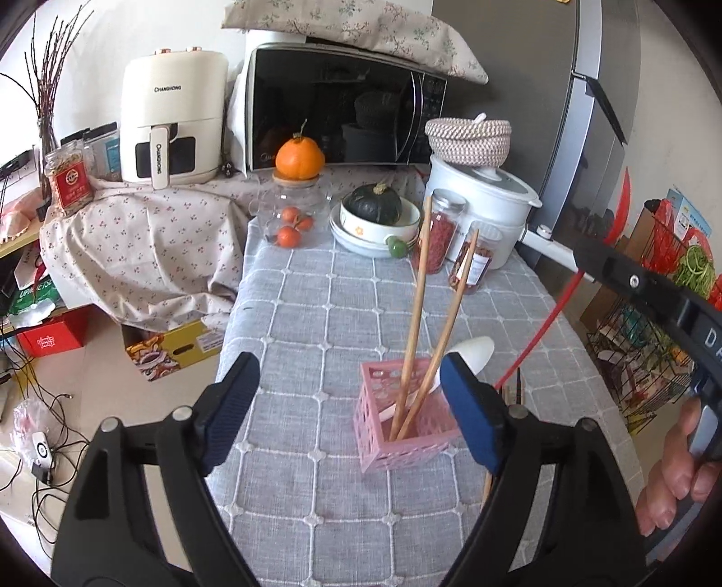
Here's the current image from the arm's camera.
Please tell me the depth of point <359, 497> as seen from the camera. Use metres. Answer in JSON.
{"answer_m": 0.202}
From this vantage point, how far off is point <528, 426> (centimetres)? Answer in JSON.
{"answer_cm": 6.2}
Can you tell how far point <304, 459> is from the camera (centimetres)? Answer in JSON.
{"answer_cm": 22.7}
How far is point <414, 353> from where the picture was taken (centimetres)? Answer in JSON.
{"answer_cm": 21.1}
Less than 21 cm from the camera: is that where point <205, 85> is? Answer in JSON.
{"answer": false}
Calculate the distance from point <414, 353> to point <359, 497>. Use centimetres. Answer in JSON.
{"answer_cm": 15.0}
